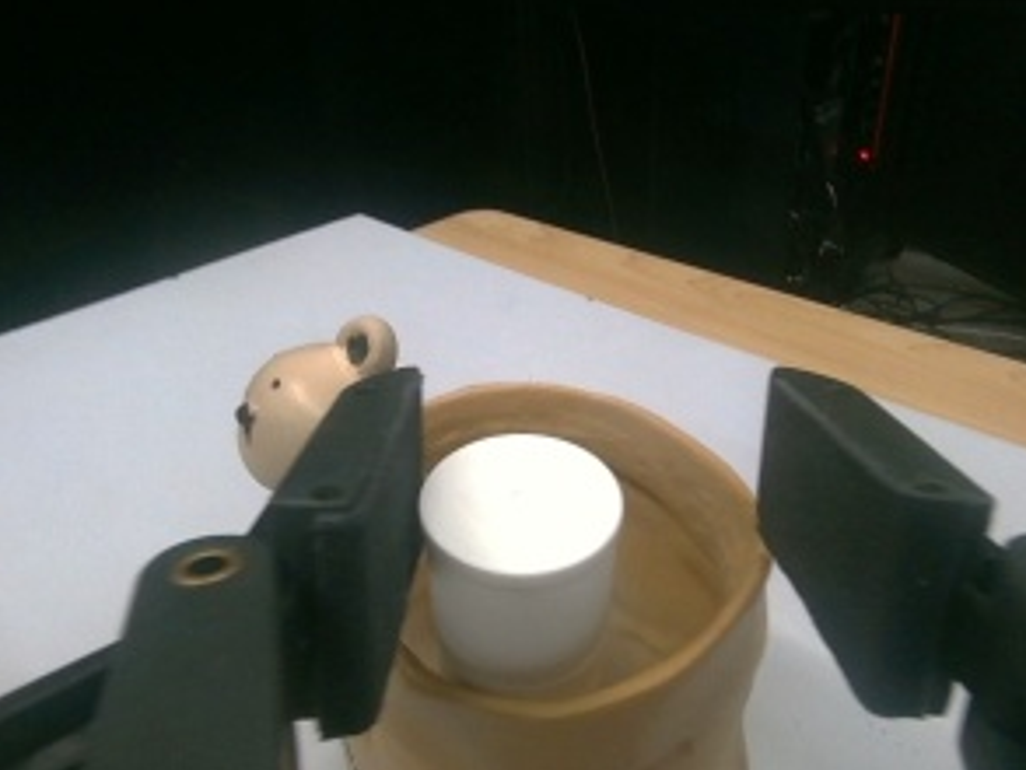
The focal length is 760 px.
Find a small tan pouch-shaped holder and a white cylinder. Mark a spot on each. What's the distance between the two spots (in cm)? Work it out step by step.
Small tan pouch-shaped holder: at (635, 733), depth ≈ 9.8 cm
White cylinder: at (523, 495), depth ≈ 8.8 cm
Difference across the image ≈ 3.6 cm
Depth difference = 9.8 − 8.8 = 1.0 cm
Straight-line distance = √(difference across the image² + depth difference²) = √(3.6² + 1.0²) = 3.7 cm
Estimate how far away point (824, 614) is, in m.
0.09
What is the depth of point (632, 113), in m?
1.29
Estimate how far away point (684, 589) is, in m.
0.14
